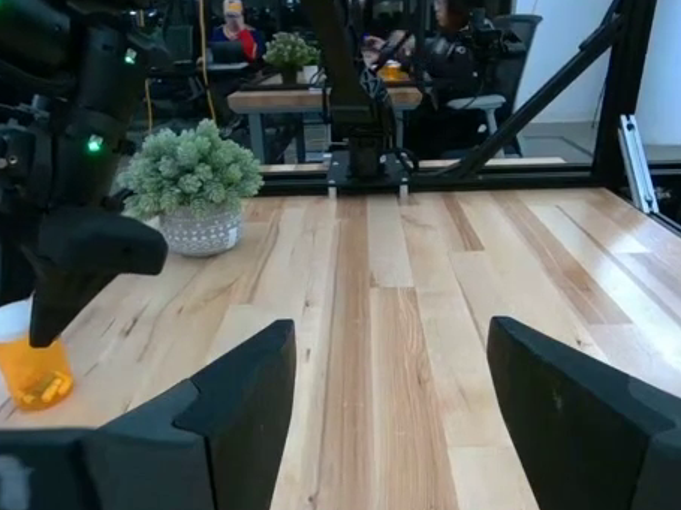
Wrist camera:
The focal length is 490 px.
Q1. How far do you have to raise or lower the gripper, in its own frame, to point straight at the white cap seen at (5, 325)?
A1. down 9.7 cm

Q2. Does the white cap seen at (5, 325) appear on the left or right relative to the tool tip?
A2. left

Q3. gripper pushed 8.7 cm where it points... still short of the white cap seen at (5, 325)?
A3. yes

